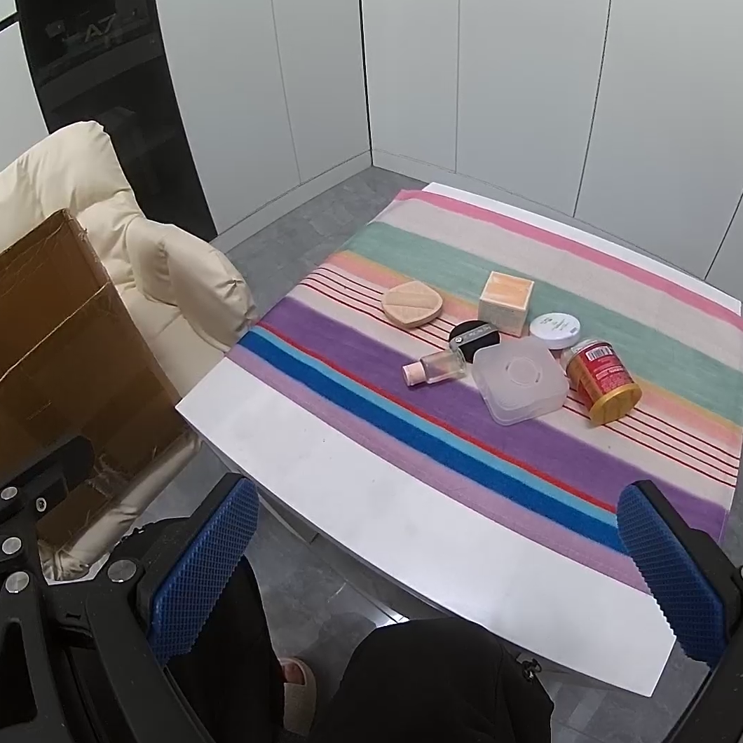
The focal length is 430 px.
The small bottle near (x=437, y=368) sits 43.6 cm from the camera.
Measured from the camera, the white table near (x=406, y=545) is 33.6 cm away.
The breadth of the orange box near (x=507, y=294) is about 5.4 cm.
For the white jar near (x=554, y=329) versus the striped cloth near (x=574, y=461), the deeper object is the white jar.
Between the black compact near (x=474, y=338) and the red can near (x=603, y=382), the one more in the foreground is the red can.
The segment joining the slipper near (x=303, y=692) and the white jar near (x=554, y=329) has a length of 68.9 cm.
